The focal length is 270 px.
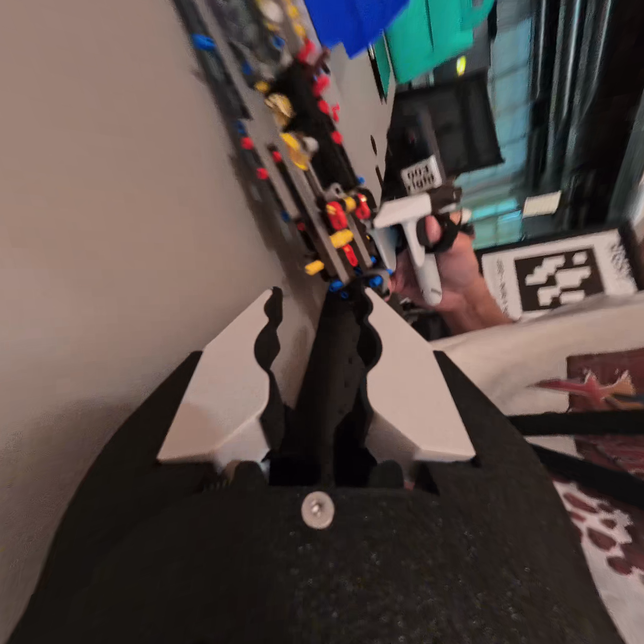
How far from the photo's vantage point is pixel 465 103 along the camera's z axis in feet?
3.566

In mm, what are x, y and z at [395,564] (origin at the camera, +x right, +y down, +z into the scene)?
(12, 39, 43)

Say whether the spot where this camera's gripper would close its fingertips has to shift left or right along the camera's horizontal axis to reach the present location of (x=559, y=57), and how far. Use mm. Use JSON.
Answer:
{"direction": "right", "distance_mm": 3567}

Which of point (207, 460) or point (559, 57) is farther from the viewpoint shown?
point (559, 57)

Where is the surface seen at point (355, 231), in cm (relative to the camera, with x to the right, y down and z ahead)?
(2.2, -6.1, 18.2)

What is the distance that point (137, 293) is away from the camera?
0.337 ft

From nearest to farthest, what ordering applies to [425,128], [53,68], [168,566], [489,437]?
[168,566] < [489,437] < [53,68] < [425,128]

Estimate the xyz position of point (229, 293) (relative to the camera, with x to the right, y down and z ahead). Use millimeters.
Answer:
(-49, -15, 143)

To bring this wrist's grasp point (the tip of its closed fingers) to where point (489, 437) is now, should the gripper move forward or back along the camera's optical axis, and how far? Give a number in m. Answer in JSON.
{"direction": "back", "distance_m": 0.086}

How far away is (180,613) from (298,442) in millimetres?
130

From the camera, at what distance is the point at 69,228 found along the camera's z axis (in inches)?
3.43

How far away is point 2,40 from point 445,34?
4.284 ft

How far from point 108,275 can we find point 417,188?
0.321 meters

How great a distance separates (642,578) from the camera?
0.142 m

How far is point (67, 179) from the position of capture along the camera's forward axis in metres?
0.089

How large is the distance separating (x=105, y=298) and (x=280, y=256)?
0.373 feet

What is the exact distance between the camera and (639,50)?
3.112 m

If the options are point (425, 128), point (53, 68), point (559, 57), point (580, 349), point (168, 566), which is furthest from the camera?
point (559, 57)

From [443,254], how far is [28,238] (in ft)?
0.992

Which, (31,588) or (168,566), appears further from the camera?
(31,588)

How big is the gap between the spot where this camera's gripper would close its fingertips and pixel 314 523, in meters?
0.115

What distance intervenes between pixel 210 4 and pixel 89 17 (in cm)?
6.2

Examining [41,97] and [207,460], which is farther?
[41,97]

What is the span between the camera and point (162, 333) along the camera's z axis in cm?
10.9

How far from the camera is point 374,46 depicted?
59.9cm

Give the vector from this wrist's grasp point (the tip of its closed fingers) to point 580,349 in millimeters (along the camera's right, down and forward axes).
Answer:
(221, 38, 78)

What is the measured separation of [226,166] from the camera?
0.155 metres
